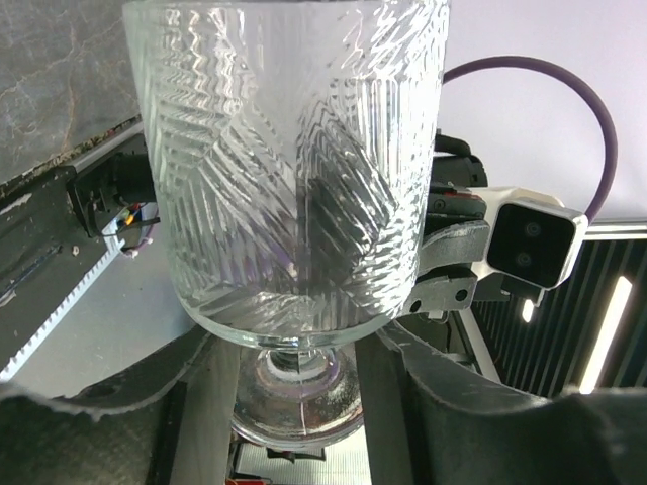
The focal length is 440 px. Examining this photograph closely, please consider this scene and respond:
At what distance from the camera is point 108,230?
1.723 ft

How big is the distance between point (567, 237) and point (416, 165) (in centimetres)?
17.6

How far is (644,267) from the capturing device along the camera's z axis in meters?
2.435

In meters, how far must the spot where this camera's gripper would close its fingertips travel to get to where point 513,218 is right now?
0.153

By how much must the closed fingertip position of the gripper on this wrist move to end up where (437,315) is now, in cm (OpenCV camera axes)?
(7.2, 2.2, 9.7)

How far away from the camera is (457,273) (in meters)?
0.235

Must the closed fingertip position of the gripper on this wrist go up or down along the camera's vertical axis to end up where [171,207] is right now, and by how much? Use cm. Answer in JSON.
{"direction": "up", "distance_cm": 2.6}

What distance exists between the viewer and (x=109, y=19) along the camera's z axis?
547 mm

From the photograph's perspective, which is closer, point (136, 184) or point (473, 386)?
point (473, 386)

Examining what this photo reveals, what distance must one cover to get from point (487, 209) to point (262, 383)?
0.582ft

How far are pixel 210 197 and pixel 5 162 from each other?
0.383 m

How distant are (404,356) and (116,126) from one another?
578 millimetres

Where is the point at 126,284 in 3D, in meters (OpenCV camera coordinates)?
(-0.262, 0.056, 0.570)

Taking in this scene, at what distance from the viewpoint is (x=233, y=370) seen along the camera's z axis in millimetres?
109

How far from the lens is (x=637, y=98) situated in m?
0.781

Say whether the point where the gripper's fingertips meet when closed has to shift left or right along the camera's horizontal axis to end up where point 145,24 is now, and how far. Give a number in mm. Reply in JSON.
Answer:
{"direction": "left", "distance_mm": 23}

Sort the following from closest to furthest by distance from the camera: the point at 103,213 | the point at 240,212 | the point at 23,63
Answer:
1. the point at 240,212
2. the point at 23,63
3. the point at 103,213

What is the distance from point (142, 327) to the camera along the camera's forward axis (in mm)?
606

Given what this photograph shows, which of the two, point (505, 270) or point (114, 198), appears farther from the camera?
point (114, 198)

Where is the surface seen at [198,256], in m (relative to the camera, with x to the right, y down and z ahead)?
(-0.026, 0.003, 0.091)

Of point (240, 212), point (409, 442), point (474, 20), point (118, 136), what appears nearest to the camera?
point (409, 442)

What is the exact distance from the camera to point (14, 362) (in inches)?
14.28

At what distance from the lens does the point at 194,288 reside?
9.5 cm

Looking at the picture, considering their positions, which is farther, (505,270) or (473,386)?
(505,270)

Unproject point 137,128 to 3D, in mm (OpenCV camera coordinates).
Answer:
(-266, -163, 615)

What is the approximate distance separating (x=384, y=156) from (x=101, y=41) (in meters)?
0.574

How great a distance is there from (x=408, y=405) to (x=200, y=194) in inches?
2.11
